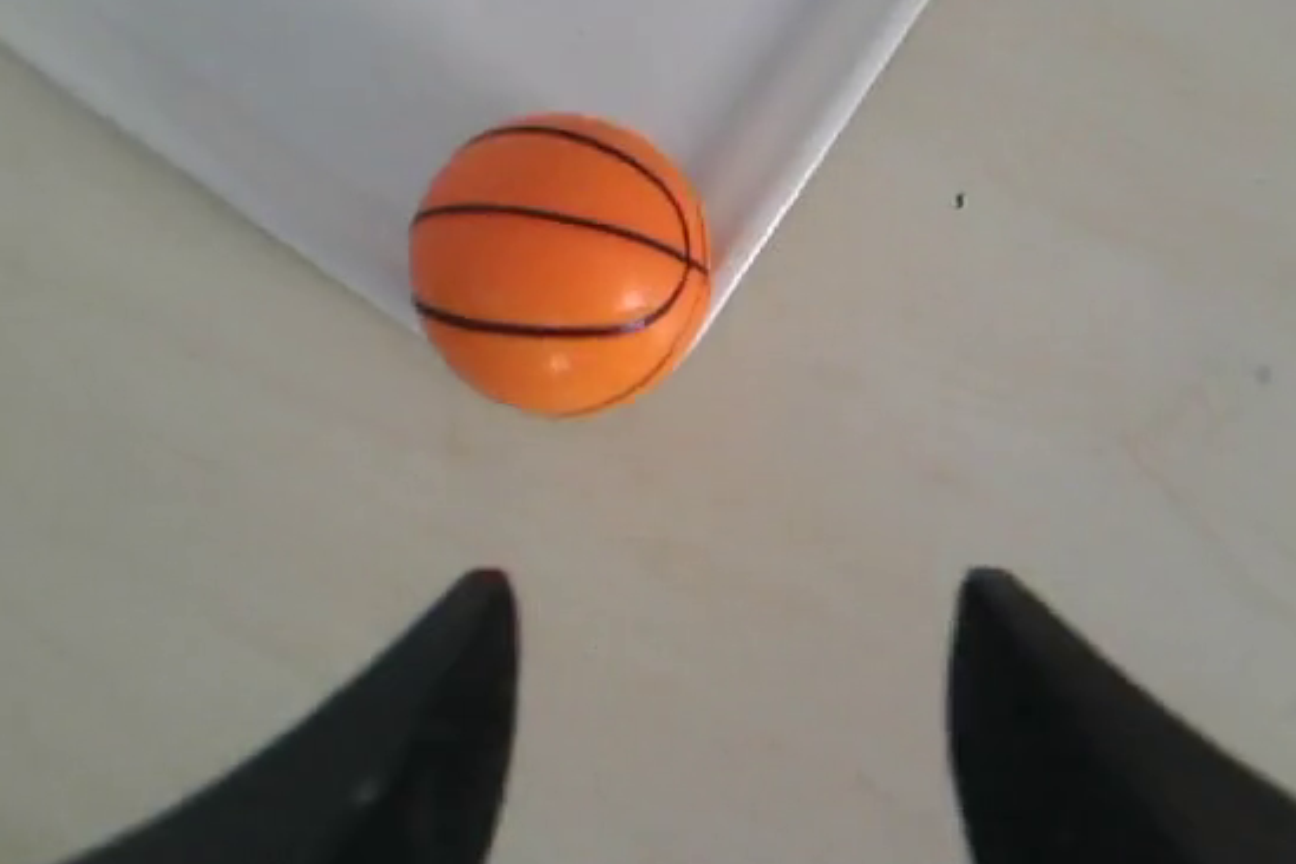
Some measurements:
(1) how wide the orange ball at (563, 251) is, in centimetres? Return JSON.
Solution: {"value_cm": 5.6}
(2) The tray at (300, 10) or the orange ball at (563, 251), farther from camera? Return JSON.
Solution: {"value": "tray"}
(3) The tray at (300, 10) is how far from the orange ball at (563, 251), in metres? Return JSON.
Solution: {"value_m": 0.114}
